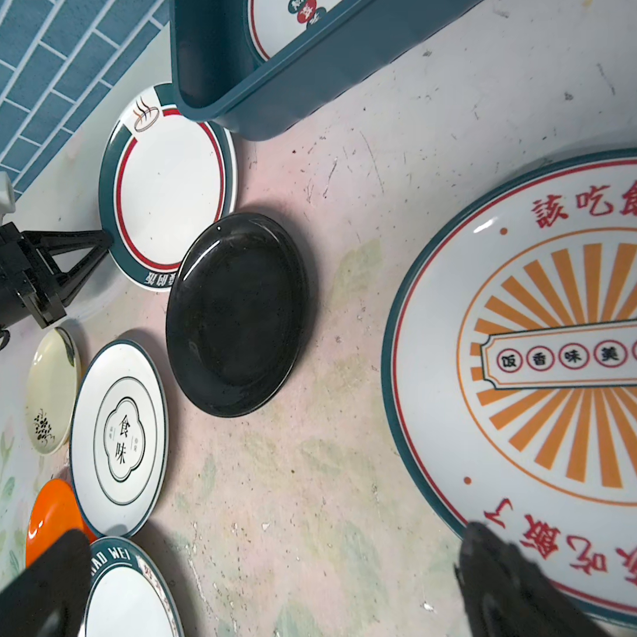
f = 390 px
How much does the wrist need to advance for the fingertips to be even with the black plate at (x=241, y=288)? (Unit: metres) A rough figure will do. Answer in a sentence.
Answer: Counting only the direction the gripper points, the black plate at (x=241, y=288) is ahead of the jaw tips by 0.24 metres.
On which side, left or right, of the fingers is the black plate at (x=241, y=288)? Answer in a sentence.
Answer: To bring the tool in line with the black plate at (x=241, y=288), nudge it left.
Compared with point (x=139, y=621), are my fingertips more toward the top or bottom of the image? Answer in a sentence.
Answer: The fingertips are closer to the top edge than point (x=139, y=621).
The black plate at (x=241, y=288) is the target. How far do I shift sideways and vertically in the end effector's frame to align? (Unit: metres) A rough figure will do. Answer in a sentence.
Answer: It's 0.02 metres left and 0.04 metres down in the gripper's frame.
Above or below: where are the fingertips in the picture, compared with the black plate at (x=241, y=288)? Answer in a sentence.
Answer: In the picture, the fingertips are below the black plate at (x=241, y=288).
